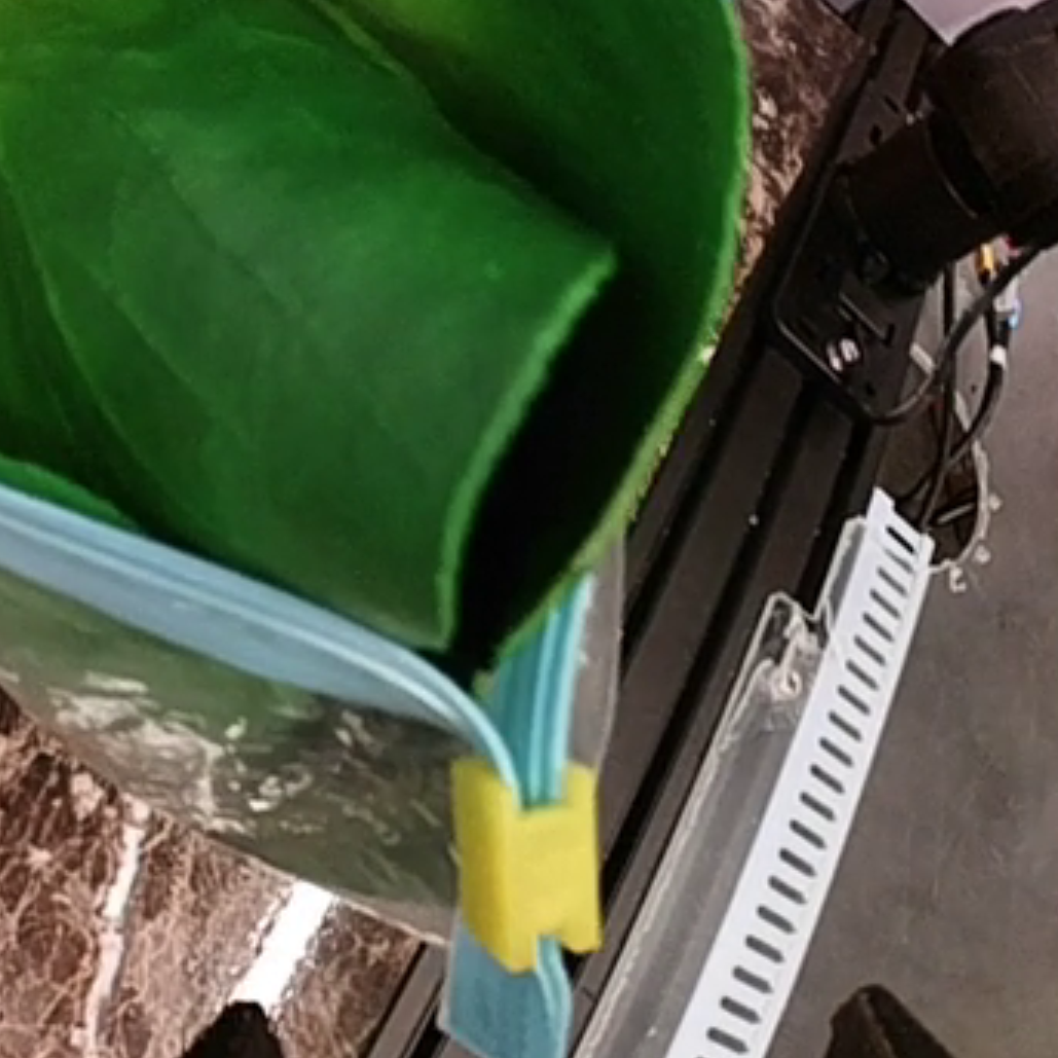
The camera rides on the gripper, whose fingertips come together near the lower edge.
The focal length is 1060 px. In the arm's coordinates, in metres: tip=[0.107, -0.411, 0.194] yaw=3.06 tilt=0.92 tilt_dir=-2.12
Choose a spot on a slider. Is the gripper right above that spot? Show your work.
Slider: at (525, 862)
Where the gripper would land: (186, 937)
Gap right in the picture ≈ -0.019 m, ignoring height (the point only appears right of the landing spot because of the viewpoint)
Gap up in the picture ≈ 0.019 m
Picture right, in the arm's axes = (cos(yaw), sin(yaw)) = (cos(3.06), sin(3.06)) = (-0.997, 0.082)
Picture up, in the arm's axes = (-sin(yaw), cos(yaw)) = (-0.082, -0.997)
Move = gap right × picture right + gap up × picture up = -0.019 × (-0.997, 0.082) + 0.019 × (-0.082, -0.997) = (0.017, -0.021) m
Target = tip + move = (0.107, -0.411) + (0.017, -0.021) = (0.124, -0.432) m
Length of the move = √(0.017² + (-0.021)²) = 0.027 m
Lined up (within 0.02 m)? 0.027 ≥ 0.02, so no
